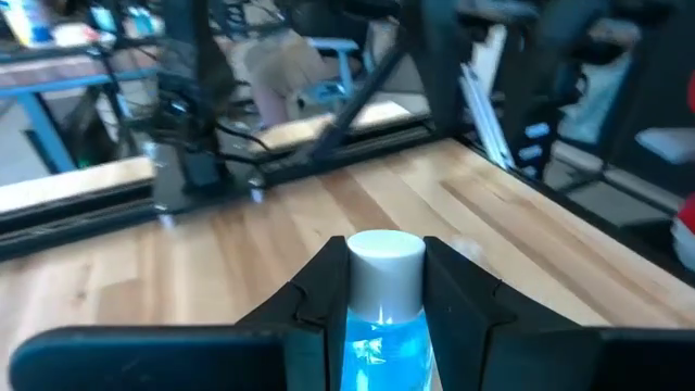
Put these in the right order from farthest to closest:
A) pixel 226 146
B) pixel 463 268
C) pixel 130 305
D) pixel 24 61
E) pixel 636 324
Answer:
pixel 24 61 > pixel 226 146 > pixel 130 305 > pixel 636 324 > pixel 463 268

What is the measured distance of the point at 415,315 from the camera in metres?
0.09

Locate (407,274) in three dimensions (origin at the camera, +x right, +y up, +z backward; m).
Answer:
(0.014, -0.019, -0.089)

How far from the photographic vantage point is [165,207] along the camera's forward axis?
389mm

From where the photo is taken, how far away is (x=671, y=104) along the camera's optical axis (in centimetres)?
174.6

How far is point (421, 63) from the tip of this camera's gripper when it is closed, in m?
0.13

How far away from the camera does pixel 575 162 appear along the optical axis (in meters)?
2.09

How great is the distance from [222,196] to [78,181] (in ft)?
0.77

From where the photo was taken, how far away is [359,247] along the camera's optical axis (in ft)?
0.30

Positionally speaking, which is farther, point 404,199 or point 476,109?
point 476,109

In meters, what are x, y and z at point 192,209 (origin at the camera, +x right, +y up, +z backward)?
(-0.179, -0.012, -0.398)

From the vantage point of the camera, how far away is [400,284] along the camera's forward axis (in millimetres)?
88

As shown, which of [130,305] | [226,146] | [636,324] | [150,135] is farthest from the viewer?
[226,146]

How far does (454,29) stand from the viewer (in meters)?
0.18

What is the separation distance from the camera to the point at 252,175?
0.43 meters

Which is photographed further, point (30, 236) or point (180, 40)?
point (30, 236)

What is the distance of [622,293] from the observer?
0.30 m

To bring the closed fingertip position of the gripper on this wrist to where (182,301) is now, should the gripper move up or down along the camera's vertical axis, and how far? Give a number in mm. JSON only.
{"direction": "down", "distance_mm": 73}

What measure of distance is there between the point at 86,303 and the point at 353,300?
33.3 centimetres

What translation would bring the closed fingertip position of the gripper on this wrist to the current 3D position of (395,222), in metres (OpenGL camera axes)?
(0.040, -0.007, -0.281)

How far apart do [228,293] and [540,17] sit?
0.31 meters

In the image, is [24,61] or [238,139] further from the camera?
[24,61]

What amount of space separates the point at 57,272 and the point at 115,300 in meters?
0.09

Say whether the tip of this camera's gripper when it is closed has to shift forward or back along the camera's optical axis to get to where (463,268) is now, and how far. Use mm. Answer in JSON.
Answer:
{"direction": "back", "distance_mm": 26}

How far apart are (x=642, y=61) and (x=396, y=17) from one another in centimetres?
220.9

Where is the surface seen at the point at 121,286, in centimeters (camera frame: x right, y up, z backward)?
(-21.7, -8.3, -33.1)

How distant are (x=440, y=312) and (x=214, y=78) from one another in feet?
1.13
